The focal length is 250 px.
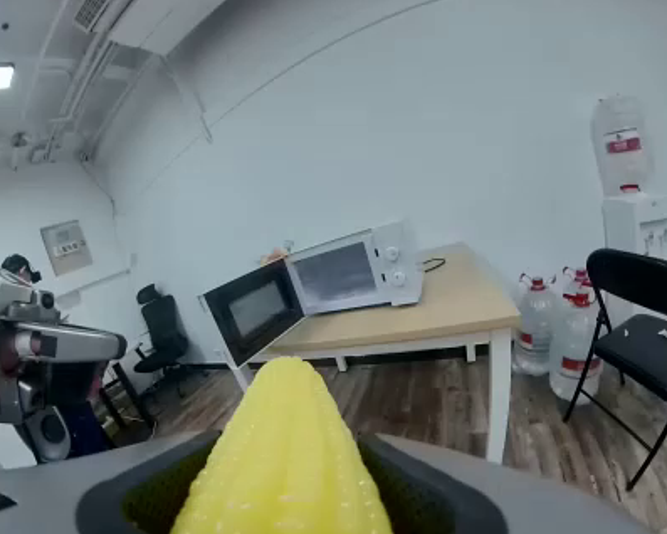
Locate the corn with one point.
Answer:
[284, 501]

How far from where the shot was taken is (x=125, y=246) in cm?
246.0

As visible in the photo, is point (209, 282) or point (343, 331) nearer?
point (343, 331)

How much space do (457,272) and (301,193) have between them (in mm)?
1121

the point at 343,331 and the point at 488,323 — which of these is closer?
the point at 488,323

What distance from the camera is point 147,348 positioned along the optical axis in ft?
7.799

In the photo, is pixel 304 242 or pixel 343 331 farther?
pixel 304 242

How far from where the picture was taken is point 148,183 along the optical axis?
213.9cm

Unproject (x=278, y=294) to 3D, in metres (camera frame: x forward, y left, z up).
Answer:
(0.859, 0.191, -0.094)

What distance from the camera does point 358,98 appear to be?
4.723 ft

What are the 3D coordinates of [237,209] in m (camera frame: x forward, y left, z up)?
(1.866, 0.721, 0.463)

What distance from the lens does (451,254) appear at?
123.5 cm

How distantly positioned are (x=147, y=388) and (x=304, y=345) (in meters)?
2.738

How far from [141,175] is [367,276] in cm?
262.7

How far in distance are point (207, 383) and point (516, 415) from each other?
2.558m

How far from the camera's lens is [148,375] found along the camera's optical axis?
89.74 inches

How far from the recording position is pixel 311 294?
3.152 ft

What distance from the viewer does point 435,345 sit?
0.604 m
